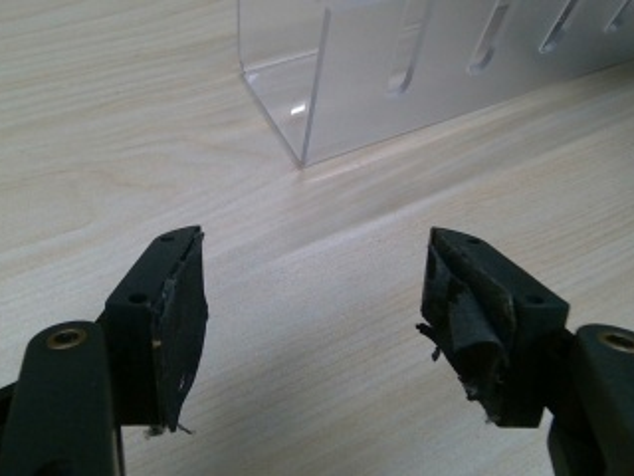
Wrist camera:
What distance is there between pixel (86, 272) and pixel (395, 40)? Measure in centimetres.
Somewhere around 13.6 centimetres.
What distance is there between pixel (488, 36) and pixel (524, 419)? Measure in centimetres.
Somewhere around 14.5 centimetres.
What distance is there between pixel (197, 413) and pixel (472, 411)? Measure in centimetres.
Somewhere around 8.9 centimetres.
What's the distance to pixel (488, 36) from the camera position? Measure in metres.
0.169 metres from the camera.
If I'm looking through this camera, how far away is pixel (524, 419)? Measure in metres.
Maybe 0.077 metres.
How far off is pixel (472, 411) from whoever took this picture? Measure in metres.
The camera is 0.144 metres from pixel (472, 411).
